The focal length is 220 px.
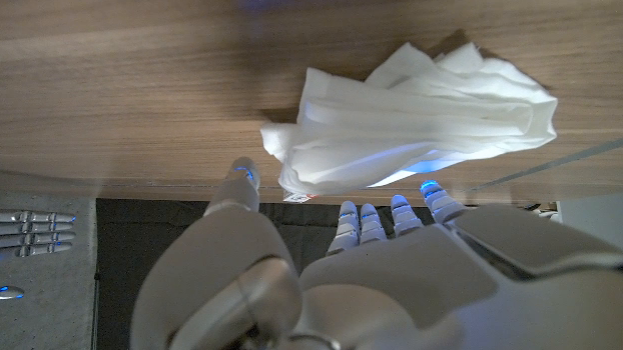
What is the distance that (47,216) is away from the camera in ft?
1.36

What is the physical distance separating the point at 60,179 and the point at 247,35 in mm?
608

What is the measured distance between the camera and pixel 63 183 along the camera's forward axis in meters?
0.51

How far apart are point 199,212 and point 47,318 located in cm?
61.1

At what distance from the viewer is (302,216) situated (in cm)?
78.6

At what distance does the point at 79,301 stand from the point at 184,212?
0.54 meters

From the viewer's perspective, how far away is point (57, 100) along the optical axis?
0.15 metres

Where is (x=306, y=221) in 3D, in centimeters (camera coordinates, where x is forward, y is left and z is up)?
(78.2, 1.6, -15.3)

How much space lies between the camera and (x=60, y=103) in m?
0.15

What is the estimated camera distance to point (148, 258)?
877 mm

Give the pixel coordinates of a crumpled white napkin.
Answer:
(421,120)

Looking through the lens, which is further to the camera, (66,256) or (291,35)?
(66,256)

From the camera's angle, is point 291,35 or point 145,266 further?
point 145,266

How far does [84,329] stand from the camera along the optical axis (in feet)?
2.86

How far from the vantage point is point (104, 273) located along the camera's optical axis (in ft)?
2.98

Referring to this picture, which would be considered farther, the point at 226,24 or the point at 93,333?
the point at 93,333

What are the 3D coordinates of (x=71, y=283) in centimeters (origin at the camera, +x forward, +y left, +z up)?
(84.1, 92.7, -38.7)

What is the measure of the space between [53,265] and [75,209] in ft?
0.63
